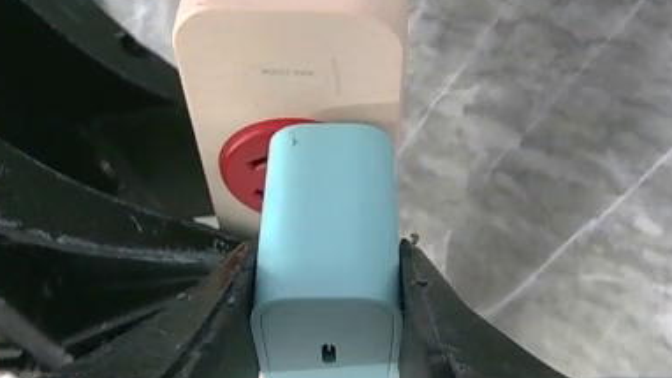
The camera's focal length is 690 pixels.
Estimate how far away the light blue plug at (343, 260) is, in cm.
12.7
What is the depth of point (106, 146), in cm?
20.4
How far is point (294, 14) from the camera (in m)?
0.129
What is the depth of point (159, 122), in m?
0.195
